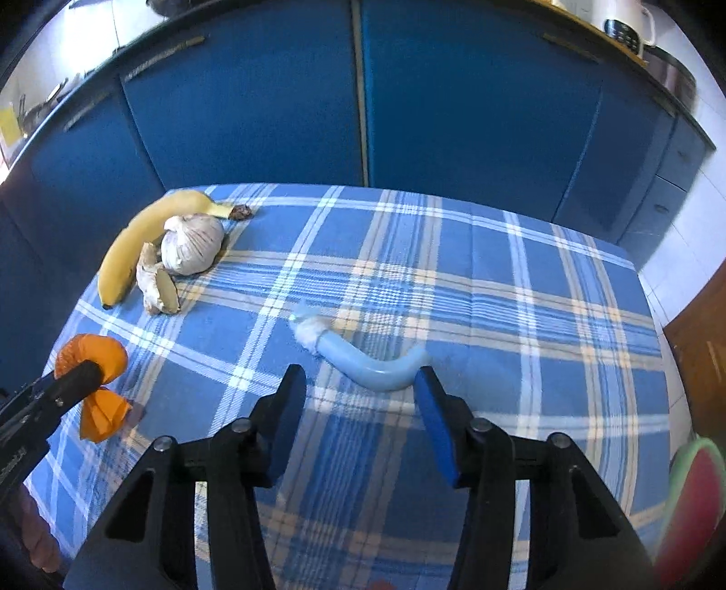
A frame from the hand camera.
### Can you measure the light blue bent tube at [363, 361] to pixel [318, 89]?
15.2 inches

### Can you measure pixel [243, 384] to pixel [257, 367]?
0.5 inches

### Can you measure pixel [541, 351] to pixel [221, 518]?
6.5 inches

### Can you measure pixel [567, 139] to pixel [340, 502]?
25.5 inches

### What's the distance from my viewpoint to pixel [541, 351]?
5.3 inches

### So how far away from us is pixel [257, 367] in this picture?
5.7 inches

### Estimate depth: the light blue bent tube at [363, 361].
5.2 inches

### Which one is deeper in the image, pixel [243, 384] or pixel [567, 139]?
pixel [567, 139]

